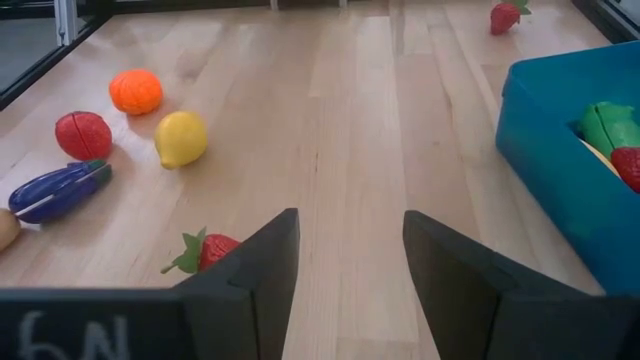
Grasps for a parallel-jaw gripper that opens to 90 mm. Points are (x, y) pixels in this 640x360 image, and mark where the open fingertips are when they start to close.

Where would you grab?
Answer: [[111, 115], [169, 86]]

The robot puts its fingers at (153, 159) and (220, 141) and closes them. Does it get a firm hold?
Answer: Yes

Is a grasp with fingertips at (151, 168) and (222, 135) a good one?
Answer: Yes

